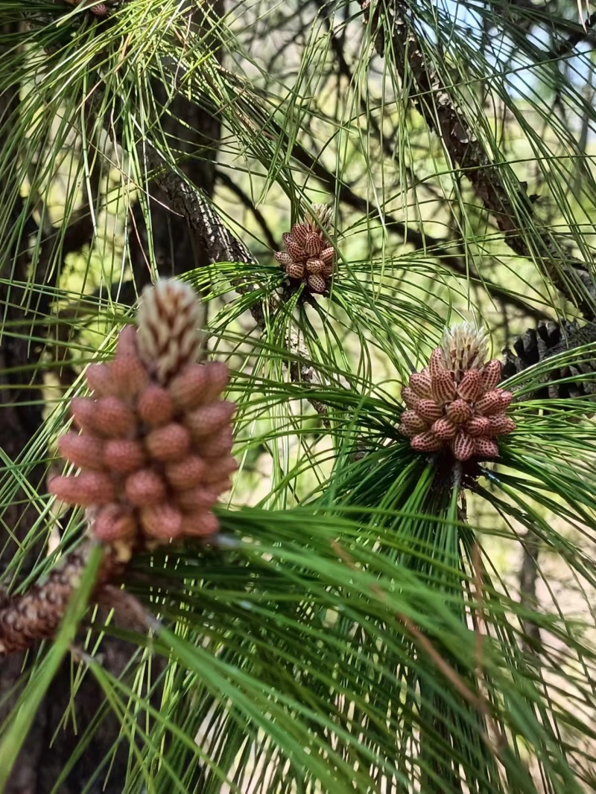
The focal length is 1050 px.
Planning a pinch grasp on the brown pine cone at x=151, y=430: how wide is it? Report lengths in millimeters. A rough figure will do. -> Maybe 47 millimeters.
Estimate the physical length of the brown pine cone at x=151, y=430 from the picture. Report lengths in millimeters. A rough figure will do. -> I'd say 77 millimeters.
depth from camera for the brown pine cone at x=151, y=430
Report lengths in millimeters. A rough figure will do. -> It's about 301 millimeters away.
